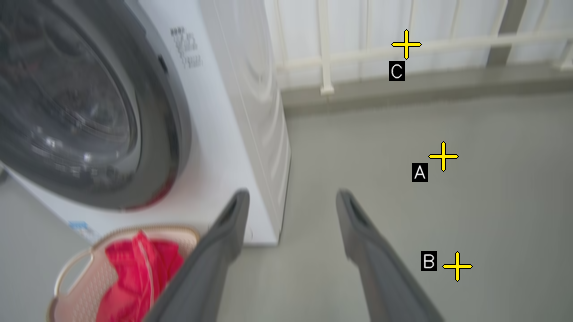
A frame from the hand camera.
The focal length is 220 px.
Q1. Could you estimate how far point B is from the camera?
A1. about 45.5 cm

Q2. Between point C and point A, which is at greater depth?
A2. point C

